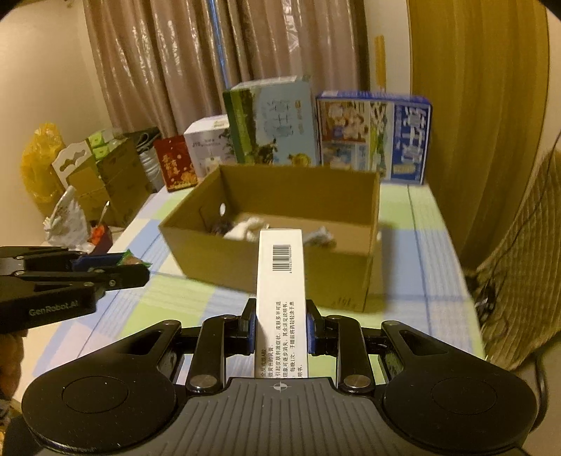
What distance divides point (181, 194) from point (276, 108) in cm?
37.7

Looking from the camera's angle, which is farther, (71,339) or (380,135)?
(380,135)

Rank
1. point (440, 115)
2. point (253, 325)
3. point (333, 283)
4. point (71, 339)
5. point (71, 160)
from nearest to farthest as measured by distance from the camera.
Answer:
1. point (253, 325)
2. point (333, 283)
3. point (71, 339)
4. point (440, 115)
5. point (71, 160)

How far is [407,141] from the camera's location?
0.545 m

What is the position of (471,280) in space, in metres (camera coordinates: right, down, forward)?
(0.585, 0.114, 0.639)

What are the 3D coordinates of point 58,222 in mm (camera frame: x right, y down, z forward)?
(-1054, -97, 910)

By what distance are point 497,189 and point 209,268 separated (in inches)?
35.66

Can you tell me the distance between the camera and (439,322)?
0.339m

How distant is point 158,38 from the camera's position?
112.1 centimetres

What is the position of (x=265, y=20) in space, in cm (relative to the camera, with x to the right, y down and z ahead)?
(-8.1, -121.0, 104.9)

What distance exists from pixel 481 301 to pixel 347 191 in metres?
0.558

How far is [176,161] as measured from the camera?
2.253ft

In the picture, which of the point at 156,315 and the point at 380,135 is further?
the point at 380,135

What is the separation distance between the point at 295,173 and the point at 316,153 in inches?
6.38

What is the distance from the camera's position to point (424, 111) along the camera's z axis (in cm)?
48.1

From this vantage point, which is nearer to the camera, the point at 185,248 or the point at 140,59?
the point at 185,248

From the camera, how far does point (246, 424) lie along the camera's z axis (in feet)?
0.143

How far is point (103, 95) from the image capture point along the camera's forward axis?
4.596ft

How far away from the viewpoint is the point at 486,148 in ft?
1.875

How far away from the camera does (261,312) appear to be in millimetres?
120

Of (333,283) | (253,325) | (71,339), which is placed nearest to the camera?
(253,325)

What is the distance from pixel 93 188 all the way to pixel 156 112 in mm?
728

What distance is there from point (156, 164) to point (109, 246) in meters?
0.698
